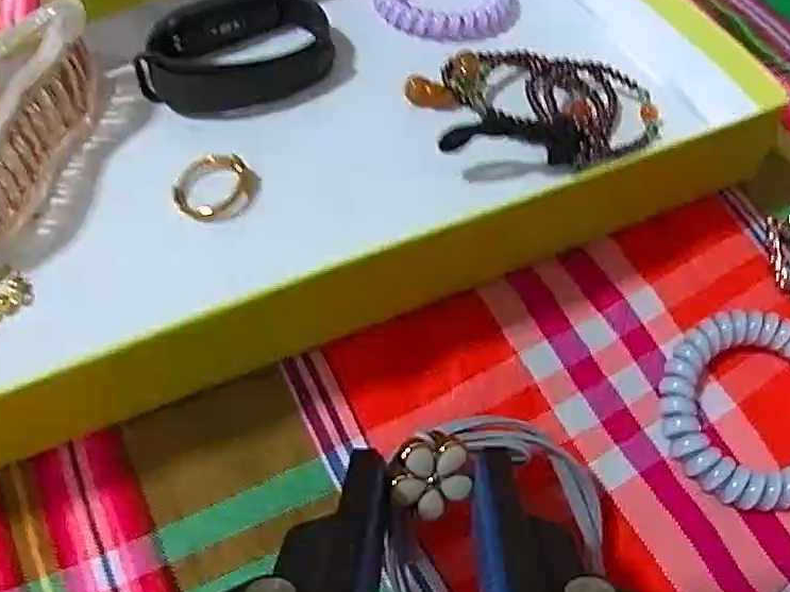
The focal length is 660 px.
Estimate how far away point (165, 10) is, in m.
0.21
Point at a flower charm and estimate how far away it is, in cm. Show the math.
Position in the image: (432, 468)
Edge pixels: (427, 435), (435, 519)
Size in the image = √((435 - 427)² + (519 - 435)²) = 84 px
Actual size ≈ 1.6 cm
Depth = focal length · actual size / size in the image = 660 · 1.6 / 84 = 12.6 cm
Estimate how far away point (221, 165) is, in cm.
18.1
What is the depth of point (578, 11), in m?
0.23
